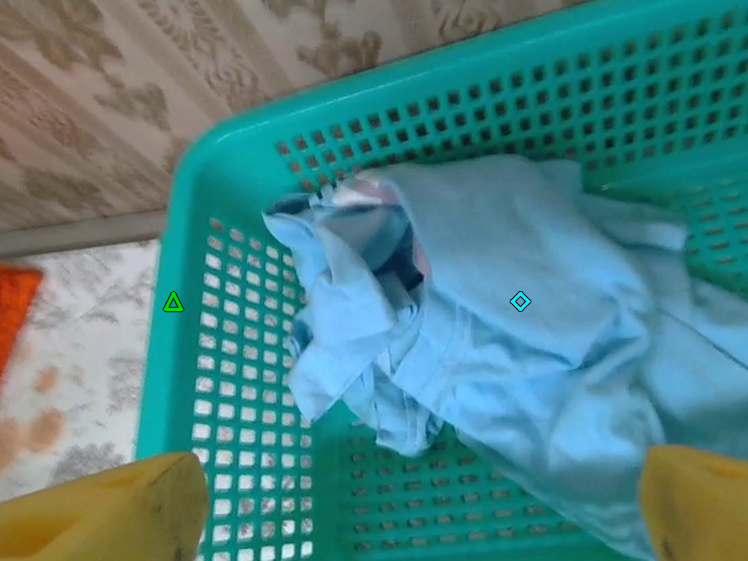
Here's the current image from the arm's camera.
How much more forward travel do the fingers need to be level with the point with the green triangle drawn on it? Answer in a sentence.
Along the gripper's pointing direction, the point with the green triangle drawn on it lies ahead of the fingertips by 5.6 in.
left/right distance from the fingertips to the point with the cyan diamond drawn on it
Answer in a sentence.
Compared with the fingertips, the point with the cyan diamond drawn on it sits off to the side by 1.8 in right.
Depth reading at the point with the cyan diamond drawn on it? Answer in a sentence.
The point with the cyan diamond drawn on it appears at a camera distance of 9.2 in.
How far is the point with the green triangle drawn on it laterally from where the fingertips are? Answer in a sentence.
The left/right gap between the gripper fingers and the point with the green triangle drawn on it measures 4.4 in left.
